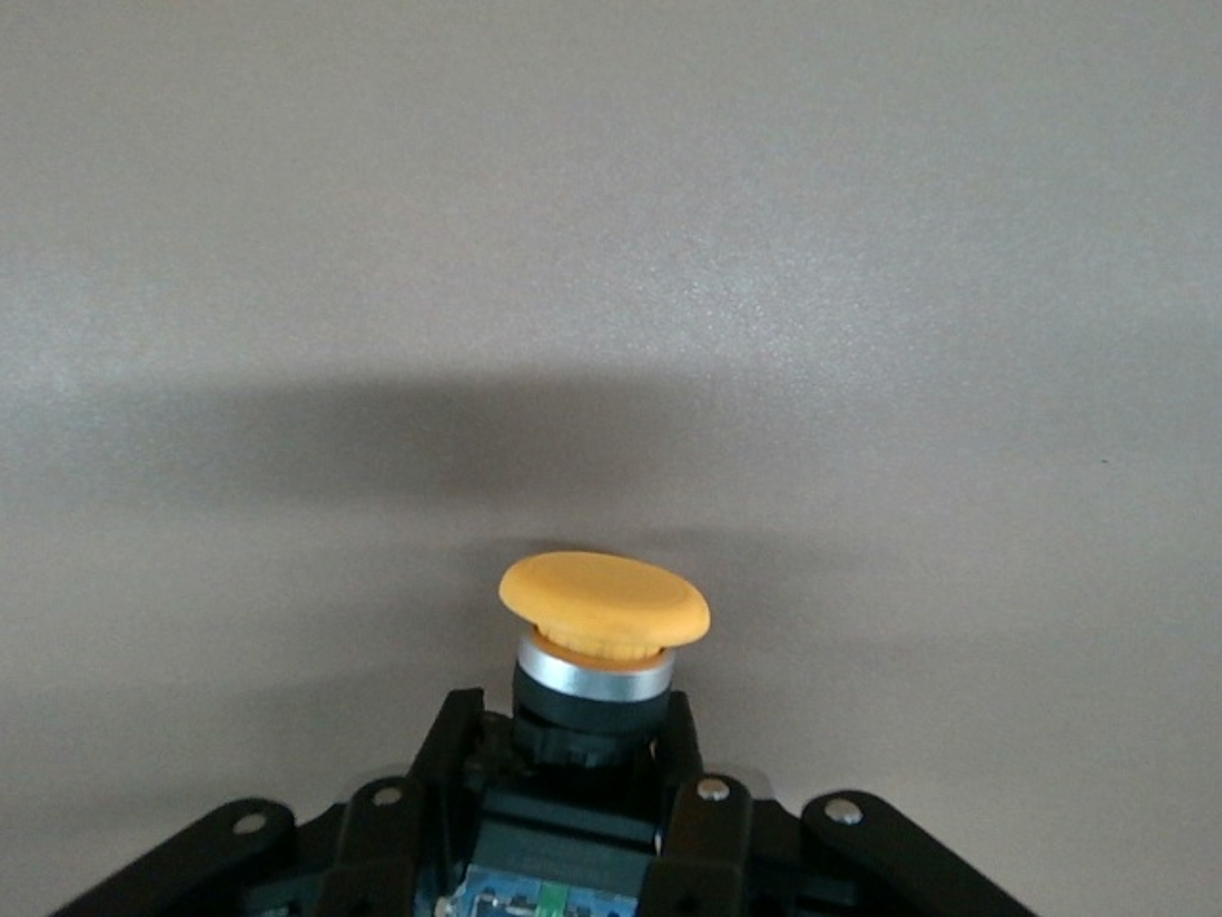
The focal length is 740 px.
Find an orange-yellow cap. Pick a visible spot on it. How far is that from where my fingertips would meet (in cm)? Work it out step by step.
Where the fingertips would meet: at (566, 730), depth ≈ 16.4 cm
Orange-yellow cap: at (604, 606), depth ≈ 12.7 cm
Forward = object depth - fingertip depth = 12.7 - 16.4 = -3.7 cm
Right of the fingertips ≈ 0.9 cm
Down from the fingertips ≈ -3.5 cm
Straight-line distance = √(forward² + right² + down²) = √((-3.7)² + 0.9² + (-3.5)²) = 5.2 cm
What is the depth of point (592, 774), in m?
0.127
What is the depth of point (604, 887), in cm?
12.4
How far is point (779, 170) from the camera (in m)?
0.167
